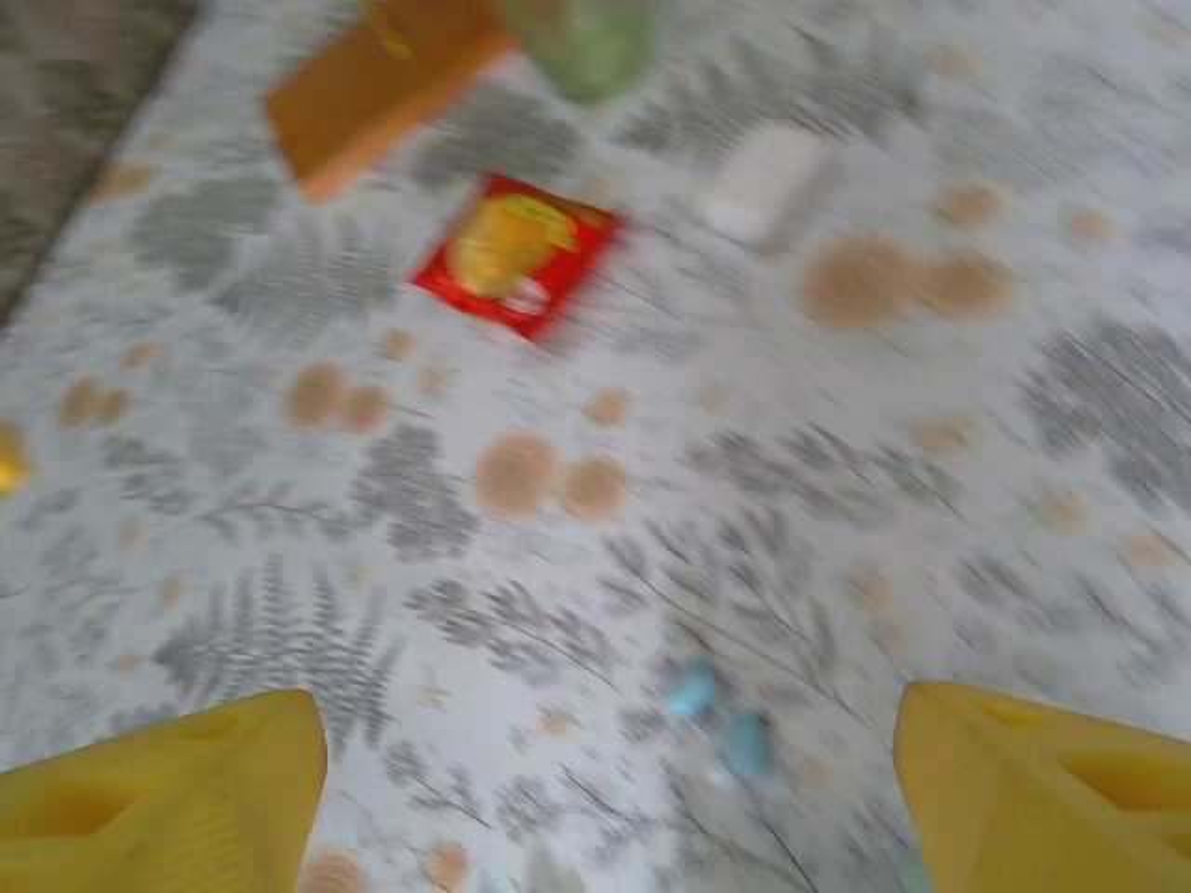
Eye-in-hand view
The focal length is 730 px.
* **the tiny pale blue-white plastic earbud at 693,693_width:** 17 mm
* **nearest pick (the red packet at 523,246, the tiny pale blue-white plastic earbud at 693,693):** the tiny pale blue-white plastic earbud
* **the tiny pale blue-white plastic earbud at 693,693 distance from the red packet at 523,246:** 230 mm
